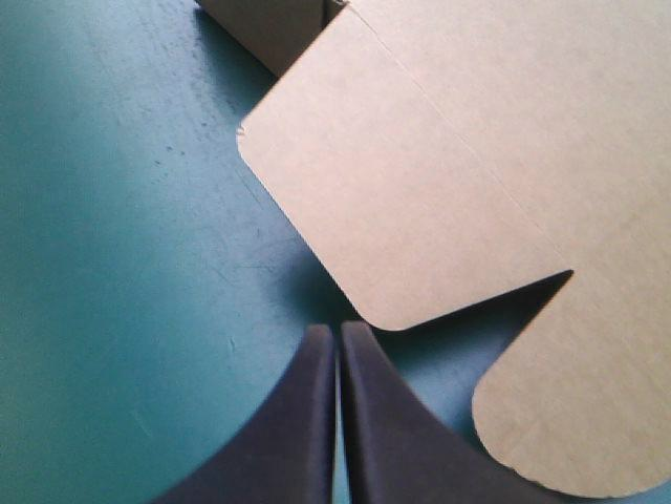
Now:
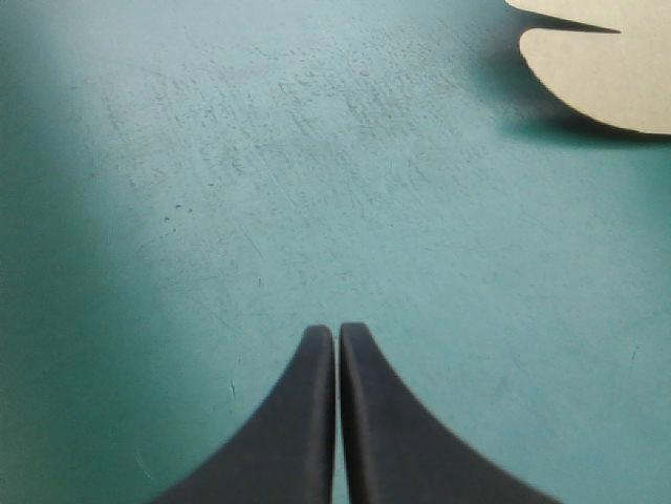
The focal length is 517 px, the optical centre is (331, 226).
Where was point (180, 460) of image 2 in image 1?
[180, 417]
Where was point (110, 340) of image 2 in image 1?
[103, 293]
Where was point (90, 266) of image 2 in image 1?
[78, 213]
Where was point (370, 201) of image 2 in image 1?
hidden
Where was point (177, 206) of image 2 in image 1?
[168, 148]
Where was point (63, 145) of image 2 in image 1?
[42, 77]
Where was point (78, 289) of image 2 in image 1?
[66, 238]
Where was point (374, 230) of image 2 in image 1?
hidden
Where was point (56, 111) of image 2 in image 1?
[32, 39]
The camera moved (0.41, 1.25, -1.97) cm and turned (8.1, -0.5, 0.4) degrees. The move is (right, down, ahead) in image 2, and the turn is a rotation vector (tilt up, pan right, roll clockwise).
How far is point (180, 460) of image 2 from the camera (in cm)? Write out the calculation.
Same point in image 1: (180, 417)
Lens distortion: small
With the camera's turn undone = (180, 417) rotated by (-8.1, 0.5, -0.4) degrees = (177, 506)
Parallax in y = 506 - 460 = 46 px
Pixels from centre = 506 - 226 = 280 px
Depth = (focal length × move down - pixels from centre × move ahead) / parallax = (517 × 1.25 - 280 × (-1.97)) / 46 = (646.25 - (-551.6)) / 46 = 1197.85 / 46 = 26.0 cm
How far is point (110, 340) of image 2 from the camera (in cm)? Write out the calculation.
Same point in image 1: (103, 293)
Lens distortion: small
With the camera's turn undone = (103, 293) rotated by (-8.1, 0.5, -0.4) degrees = (103, 370)
Parallax in y = 370 - 340 = 30 px
Pixels from centre = 370 - 226 = 144 px
Depth = (focal length × move down - pixels from centre × move ahead) / parallax = (517 × 1.25 - 144 × (-1.97)) / 30 = (646.25 - (-283.68)) / 30 = 929.93 / 30 = 31.0 cm
